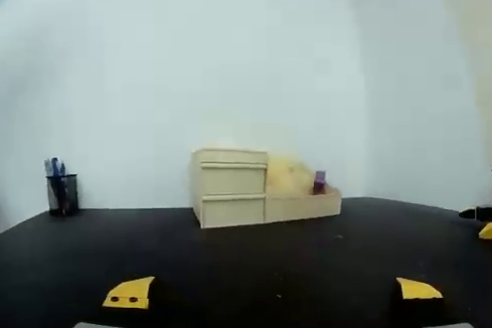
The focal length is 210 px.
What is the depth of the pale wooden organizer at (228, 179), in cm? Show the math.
Real span ≈ 14.3 cm
Edge pixels: (262, 151), (268, 222)
Span in the image = √((268 - 262)² + (222 - 151)²) = 71 px
Depth = focal length · real span / span in the image = 210 · 14.3 / 71 = 42.3 cm
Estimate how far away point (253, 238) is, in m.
0.342
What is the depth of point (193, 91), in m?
0.527
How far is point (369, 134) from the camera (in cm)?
86.3
